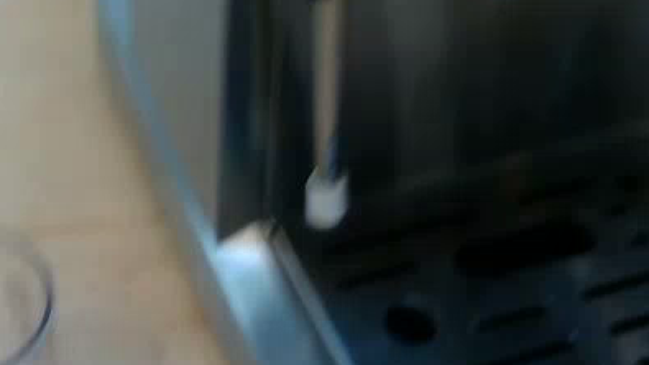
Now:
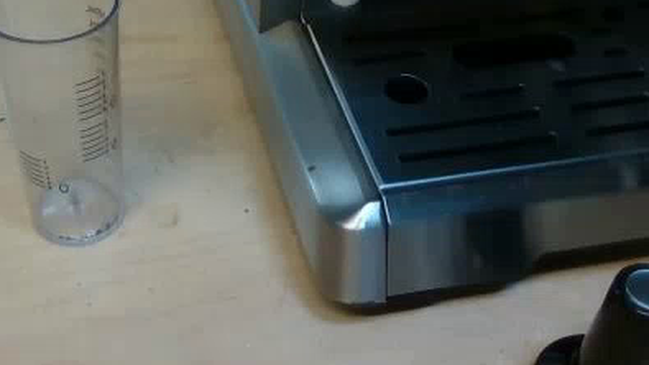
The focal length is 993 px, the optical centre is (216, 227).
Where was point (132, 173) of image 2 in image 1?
out of view
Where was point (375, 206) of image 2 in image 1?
out of view
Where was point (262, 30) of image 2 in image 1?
[220, 243]
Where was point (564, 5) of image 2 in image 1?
[569, 176]
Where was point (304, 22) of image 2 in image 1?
[271, 227]
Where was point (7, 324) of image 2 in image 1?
out of view
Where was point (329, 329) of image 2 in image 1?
out of view
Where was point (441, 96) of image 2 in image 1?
[454, 328]
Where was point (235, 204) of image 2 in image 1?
out of view
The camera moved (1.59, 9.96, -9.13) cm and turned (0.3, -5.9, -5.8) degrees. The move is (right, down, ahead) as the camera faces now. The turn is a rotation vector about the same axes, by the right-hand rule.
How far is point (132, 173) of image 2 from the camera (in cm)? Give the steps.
Match in image 1: out of view, so can't triangulate
Estimated depth ~ 46.3 cm
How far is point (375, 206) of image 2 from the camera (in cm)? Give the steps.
Match in image 1: out of view, so can't triangulate
Estimated depth ~ 37.3 cm
